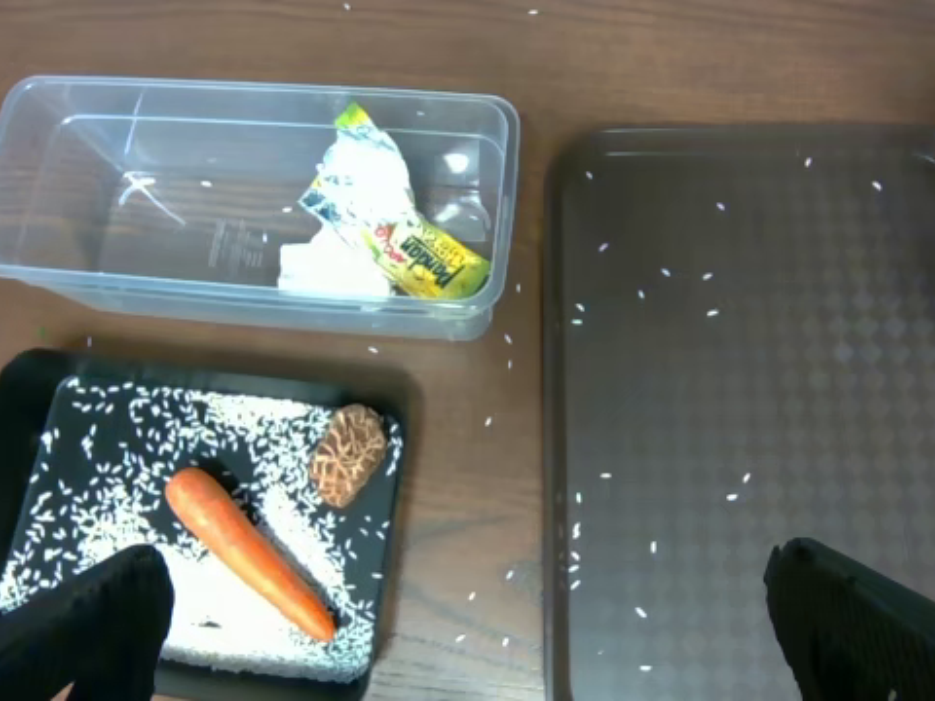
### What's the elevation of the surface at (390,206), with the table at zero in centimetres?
4.3

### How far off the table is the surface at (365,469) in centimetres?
1.9

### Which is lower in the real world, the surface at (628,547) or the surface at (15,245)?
surface at (628,547)

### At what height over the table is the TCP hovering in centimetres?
30.8

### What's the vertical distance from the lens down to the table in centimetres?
40.8

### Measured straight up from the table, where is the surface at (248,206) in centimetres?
0.0

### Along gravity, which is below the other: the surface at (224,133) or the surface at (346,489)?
surface at (346,489)

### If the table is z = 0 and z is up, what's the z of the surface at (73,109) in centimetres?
7.2

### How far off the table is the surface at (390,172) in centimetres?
6.2

